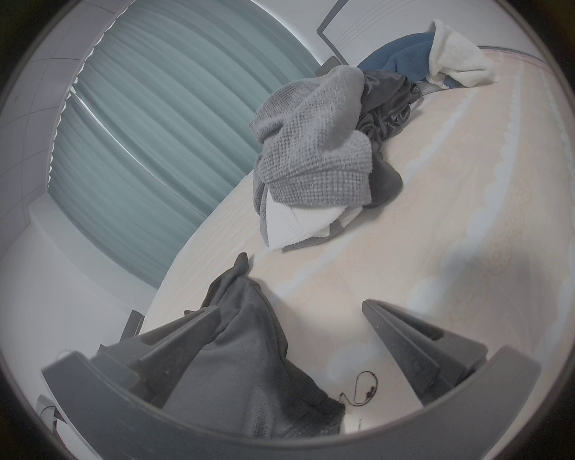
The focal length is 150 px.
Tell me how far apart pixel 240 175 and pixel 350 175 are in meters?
1.336

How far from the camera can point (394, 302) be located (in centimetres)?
7.3

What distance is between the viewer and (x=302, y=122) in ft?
0.333

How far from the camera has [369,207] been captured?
12.6 centimetres

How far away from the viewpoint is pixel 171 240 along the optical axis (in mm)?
1501

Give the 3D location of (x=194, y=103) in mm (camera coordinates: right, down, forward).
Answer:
(-717, -976, 882)

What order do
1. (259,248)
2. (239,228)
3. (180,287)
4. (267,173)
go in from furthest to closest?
(180,287)
(239,228)
(259,248)
(267,173)

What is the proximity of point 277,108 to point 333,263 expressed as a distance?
0.185 m

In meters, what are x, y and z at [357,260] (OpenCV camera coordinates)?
(0.053, 0.023, 0.109)

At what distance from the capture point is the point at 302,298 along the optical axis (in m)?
0.121

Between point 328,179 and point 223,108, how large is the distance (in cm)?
135.9

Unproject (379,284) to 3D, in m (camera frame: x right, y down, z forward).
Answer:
(0.059, 0.035, 0.087)

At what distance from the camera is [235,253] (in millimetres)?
263

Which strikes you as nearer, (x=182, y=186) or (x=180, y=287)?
(x=180, y=287)

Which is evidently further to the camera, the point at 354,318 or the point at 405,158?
the point at 405,158

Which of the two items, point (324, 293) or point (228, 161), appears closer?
point (324, 293)

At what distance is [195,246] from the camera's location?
26.04 inches

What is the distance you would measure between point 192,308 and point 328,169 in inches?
12.74

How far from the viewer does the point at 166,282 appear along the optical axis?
0.794 metres

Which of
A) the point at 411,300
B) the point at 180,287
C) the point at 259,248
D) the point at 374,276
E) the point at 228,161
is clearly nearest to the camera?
the point at 411,300

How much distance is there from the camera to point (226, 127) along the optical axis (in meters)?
1.048

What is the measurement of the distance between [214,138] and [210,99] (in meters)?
0.321

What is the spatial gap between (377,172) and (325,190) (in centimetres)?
5.2
